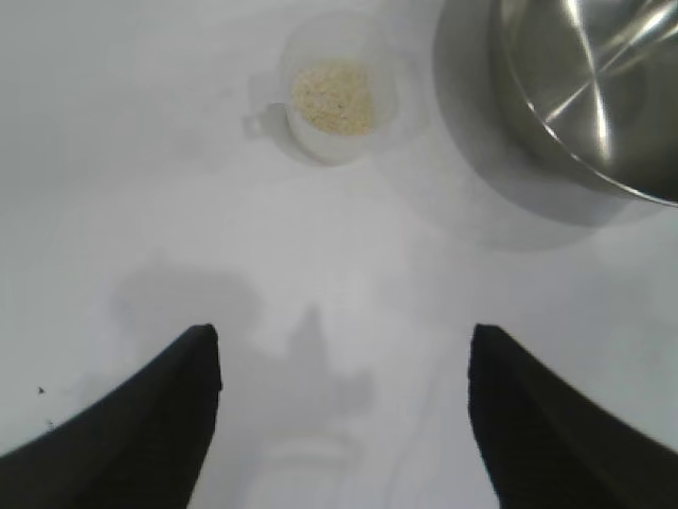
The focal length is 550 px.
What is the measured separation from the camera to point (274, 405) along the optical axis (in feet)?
1.11

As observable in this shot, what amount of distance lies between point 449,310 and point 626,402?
135 millimetres

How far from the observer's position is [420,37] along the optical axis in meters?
0.39

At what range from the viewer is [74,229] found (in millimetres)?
338

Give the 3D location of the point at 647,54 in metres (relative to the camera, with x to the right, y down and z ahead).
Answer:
(0.217, -0.133, 0.396)

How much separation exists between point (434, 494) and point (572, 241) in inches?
7.57

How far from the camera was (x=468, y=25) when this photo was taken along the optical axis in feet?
1.28

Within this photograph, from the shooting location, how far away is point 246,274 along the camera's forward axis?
1.144ft

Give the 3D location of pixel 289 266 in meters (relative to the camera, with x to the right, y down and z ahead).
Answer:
(-0.036, 0.017, 0.353)

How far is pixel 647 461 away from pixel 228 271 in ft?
0.98

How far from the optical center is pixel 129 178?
347 millimetres

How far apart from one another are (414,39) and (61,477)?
371mm

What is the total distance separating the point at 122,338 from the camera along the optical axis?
332mm

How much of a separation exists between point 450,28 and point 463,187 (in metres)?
0.12

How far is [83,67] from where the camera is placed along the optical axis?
352 millimetres

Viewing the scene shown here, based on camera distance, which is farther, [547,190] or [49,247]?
[547,190]

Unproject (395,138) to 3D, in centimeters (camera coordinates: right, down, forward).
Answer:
(3.4, -7.0, 37.5)

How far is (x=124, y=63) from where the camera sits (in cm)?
35.6

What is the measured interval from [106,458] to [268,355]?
0.28 meters

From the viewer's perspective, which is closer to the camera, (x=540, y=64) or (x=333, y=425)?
(x=333, y=425)
